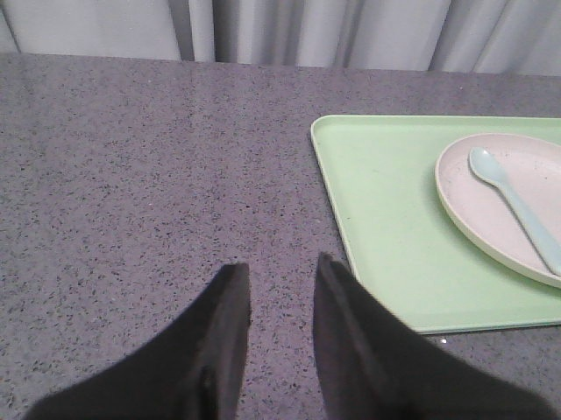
<question>Give an estimate of the distance between the spot at pixel (446, 297) and the spot at pixel (315, 254).
A: 13 millimetres B: 104 millimetres C: 52 millimetres D: 26 millimetres</question>
<answer>B</answer>
<question>Is the spot at pixel (242, 349) further back in the scene than the spot at pixel (28, 184)?
A: Yes B: No</question>
<answer>B</answer>
<question>Need depth of the spot at pixel (181, 26) from the camera.
A: 553 millimetres B: 359 millimetres</question>
<answer>A</answer>
<question>How far back from the lens is the spot at pixel (177, 62)?
A: 324 millimetres B: 563 millimetres</question>
<answer>B</answer>
<question>Which has more distance from the camera: the spot at pixel (446, 297) or the spot at pixel (346, 99)?
A: the spot at pixel (346, 99) B: the spot at pixel (446, 297)</question>
<answer>A</answer>
<question>what is distance of the spot at pixel (315, 254) to the camera
A: 591 millimetres B: 349 millimetres</question>
<answer>B</answer>
